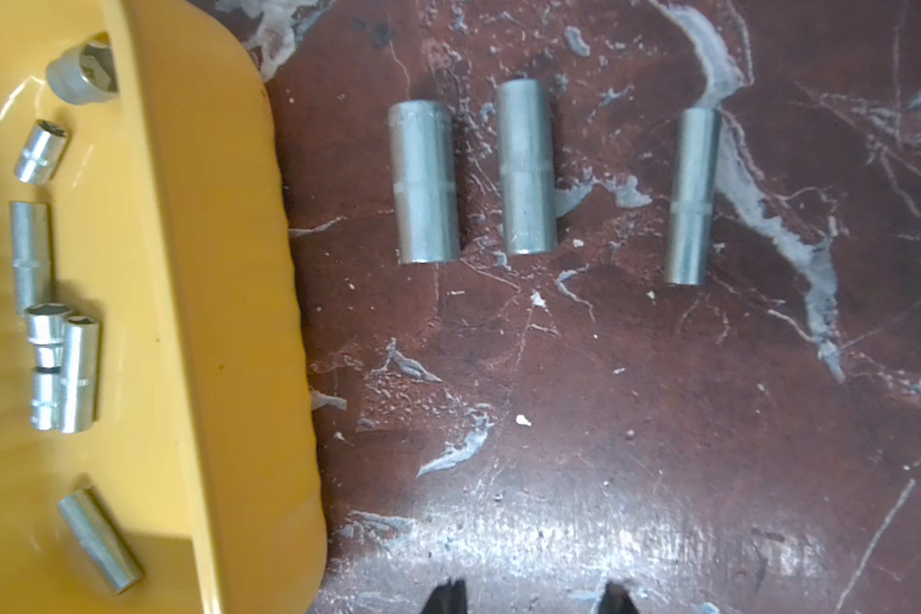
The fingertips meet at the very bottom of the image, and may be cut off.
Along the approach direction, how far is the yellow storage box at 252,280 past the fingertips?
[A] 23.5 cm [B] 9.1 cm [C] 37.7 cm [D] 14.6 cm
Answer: B
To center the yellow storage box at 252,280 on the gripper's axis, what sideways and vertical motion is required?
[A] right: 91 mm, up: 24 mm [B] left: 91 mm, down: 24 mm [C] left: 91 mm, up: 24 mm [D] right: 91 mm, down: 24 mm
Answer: C
